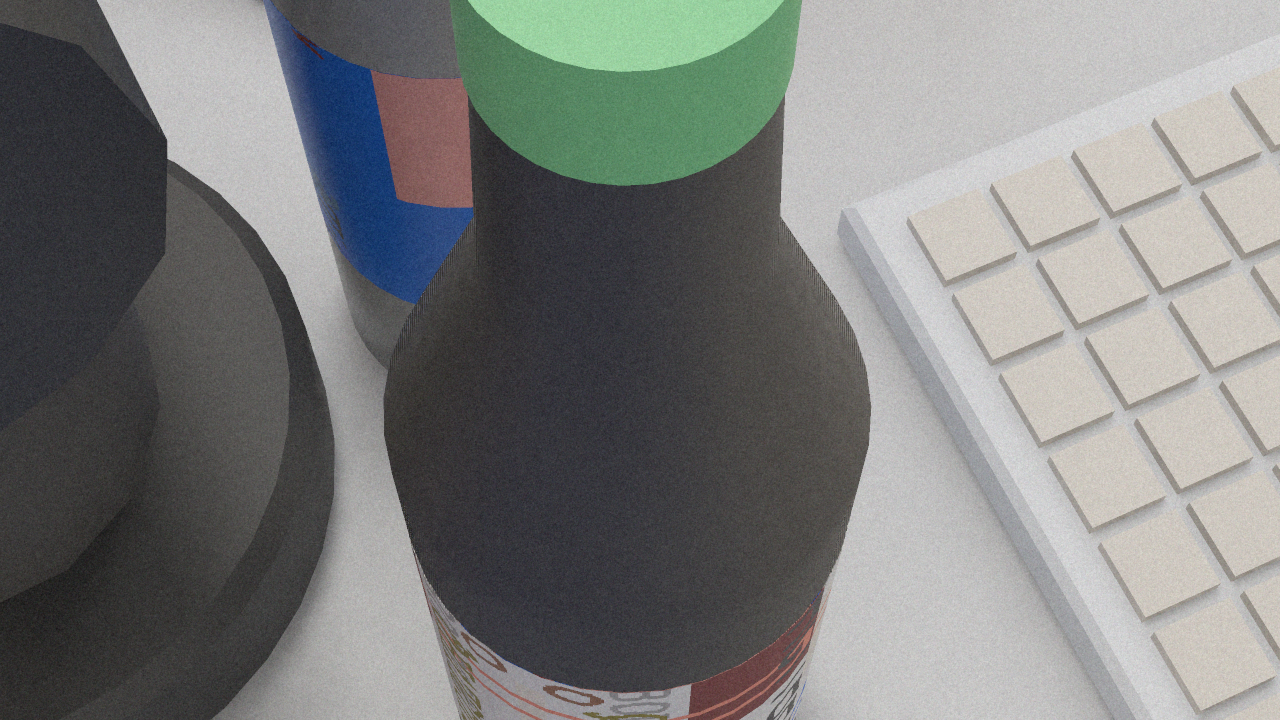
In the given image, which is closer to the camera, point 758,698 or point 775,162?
point 775,162

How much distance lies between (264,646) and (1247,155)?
0.217 meters

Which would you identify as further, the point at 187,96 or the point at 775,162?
the point at 187,96

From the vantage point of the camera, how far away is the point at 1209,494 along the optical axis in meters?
0.369

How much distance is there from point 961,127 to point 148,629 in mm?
200

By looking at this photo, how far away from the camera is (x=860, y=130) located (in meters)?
0.424

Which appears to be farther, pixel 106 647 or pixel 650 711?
pixel 106 647

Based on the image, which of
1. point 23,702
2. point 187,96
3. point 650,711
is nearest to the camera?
point 650,711

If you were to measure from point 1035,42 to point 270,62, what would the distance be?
167 millimetres

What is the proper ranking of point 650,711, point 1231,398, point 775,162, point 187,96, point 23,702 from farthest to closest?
1. point 187,96
2. point 1231,398
3. point 23,702
4. point 650,711
5. point 775,162

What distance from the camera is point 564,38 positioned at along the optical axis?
15.5 centimetres

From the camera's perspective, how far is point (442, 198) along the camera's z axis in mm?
323

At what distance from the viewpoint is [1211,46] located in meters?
0.434

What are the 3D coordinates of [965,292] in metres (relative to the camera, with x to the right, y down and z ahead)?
(0.064, -0.013, 0.388)

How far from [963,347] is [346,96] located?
0.463ft

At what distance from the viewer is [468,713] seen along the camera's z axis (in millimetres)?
305

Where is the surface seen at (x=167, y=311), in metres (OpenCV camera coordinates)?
(-0.087, -0.009, 0.365)

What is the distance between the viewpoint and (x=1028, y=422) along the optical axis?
0.376m

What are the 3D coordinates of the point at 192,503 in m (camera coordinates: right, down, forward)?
(-0.079, 0.025, 0.348)

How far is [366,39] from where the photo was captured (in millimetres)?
286

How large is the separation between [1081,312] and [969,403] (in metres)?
0.029

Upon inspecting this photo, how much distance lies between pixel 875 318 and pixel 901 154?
1.58 inches

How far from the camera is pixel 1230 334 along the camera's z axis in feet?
1.259
